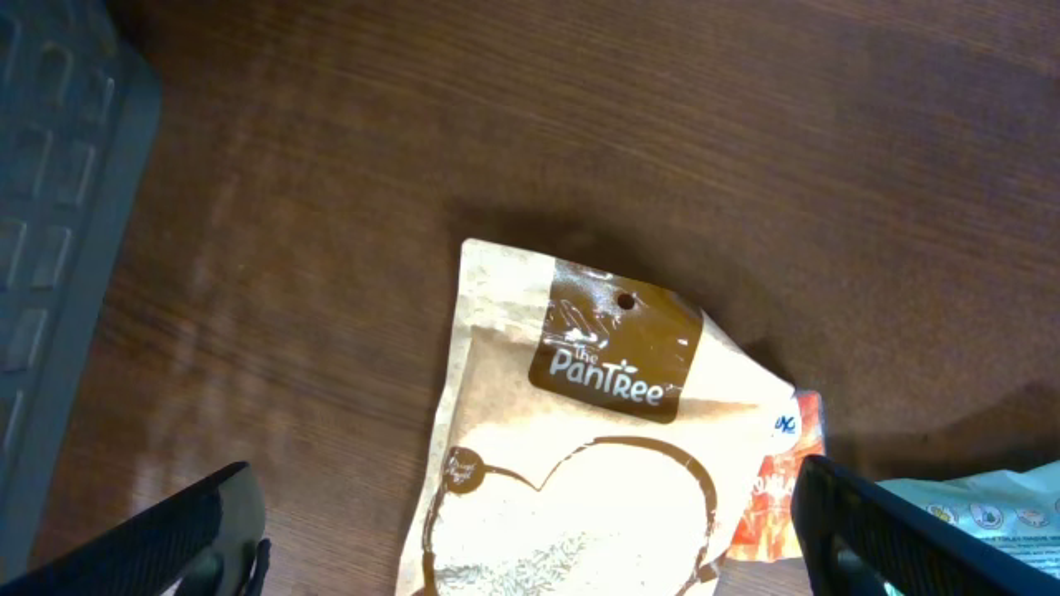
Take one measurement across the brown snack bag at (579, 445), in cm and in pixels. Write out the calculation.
Real span ≈ 15.2 cm
Edge pixels: (436, 417), (754, 480)
Apparent span = sqrt((754 - 436)^2 + (480 - 417)^2) = 324 px
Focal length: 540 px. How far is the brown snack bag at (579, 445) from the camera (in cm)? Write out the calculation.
Distance = focal length * real span / apparent span = 540 * 15.2 / 324 = 25.3 cm
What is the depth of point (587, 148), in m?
0.27
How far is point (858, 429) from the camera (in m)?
0.27
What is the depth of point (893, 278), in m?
0.27
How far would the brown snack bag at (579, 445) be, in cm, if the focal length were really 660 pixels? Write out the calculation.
Distance = focal length * real span / apparent span = 660 * 15.2 / 324 = 31.0 cm
